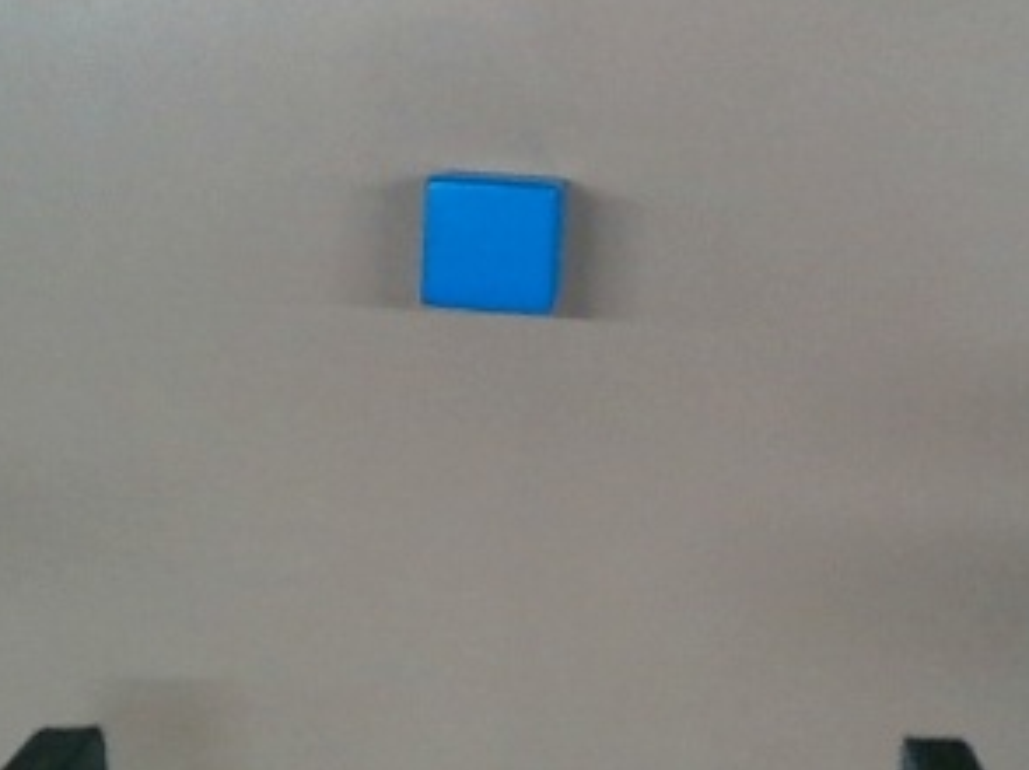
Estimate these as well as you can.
1. What's the distance from my viewpoint to the blue block located at (495,246) in centimetres?
About 51.8 cm
2. Judging by the image, how wide do you think the blue block located at (495,246) is in centimetres?
About 5.2 cm
